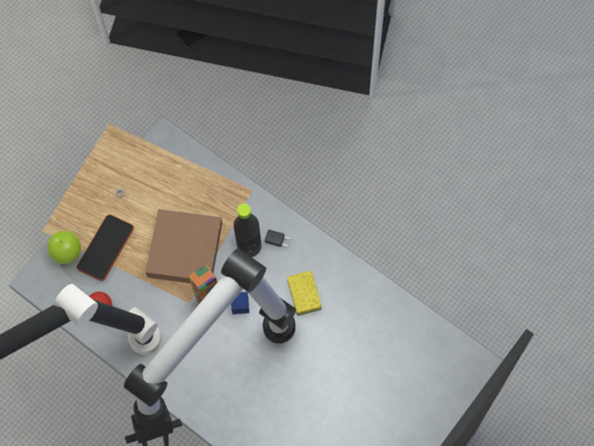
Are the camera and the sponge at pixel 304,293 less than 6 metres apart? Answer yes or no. yes
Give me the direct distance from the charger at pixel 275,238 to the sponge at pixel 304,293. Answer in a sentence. I'd say 0.16 metres.
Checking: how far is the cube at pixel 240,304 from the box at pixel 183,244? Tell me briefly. Best guess: 0.21 metres.
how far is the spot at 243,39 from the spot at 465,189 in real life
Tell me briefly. Around 0.84 metres, point to point.
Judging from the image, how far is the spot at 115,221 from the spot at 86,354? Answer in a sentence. I'd say 0.80 metres.
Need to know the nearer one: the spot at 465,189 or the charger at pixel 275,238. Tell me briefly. Looks like the charger at pixel 275,238.
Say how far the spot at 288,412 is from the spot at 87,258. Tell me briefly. Straight line: 0.61 metres.
